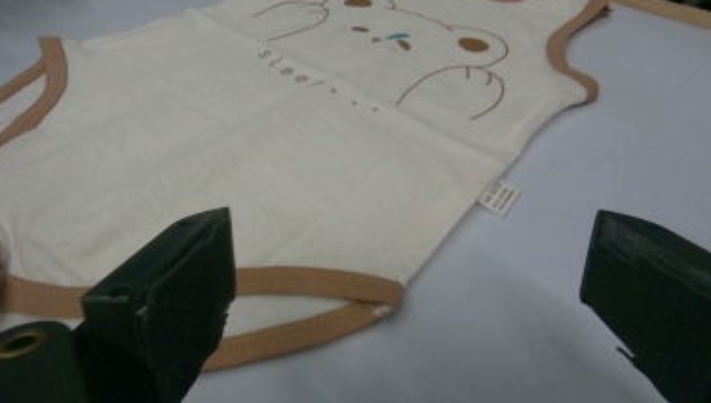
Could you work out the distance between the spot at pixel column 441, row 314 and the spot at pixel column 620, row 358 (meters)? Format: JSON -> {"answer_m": 0.060}
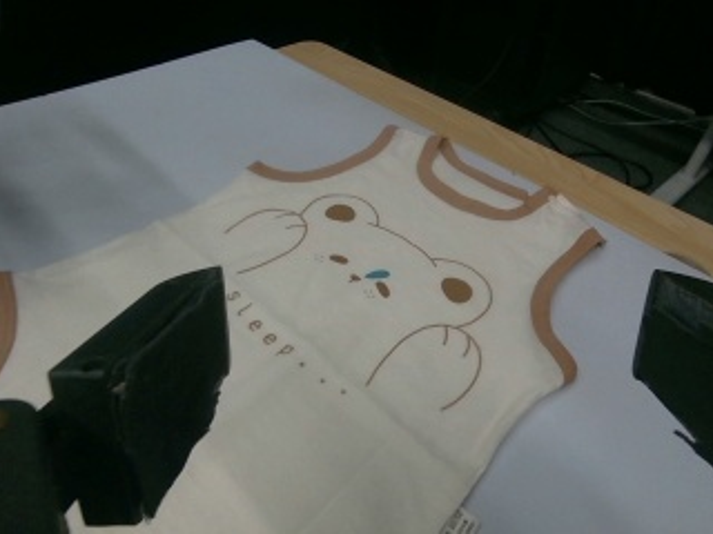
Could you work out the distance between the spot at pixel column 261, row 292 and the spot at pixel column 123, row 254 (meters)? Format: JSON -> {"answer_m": 0.102}
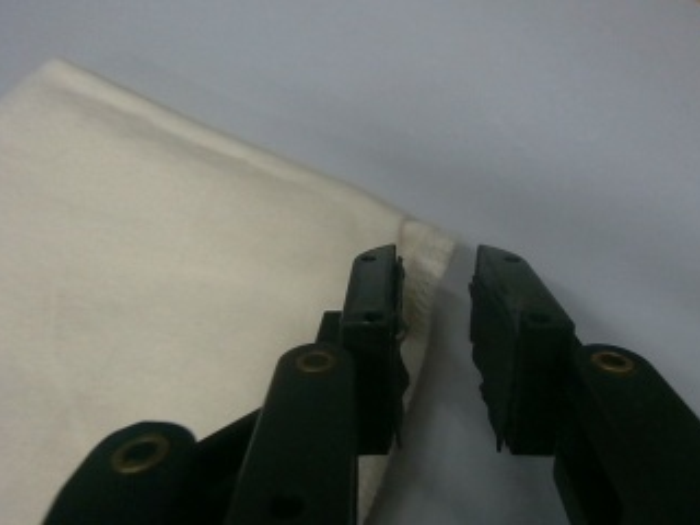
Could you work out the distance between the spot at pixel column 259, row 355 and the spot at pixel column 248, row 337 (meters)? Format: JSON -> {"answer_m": 0.013}
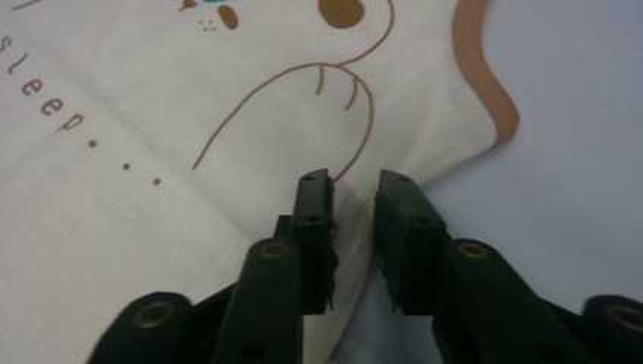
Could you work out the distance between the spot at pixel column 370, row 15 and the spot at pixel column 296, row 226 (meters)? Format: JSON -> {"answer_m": 0.111}
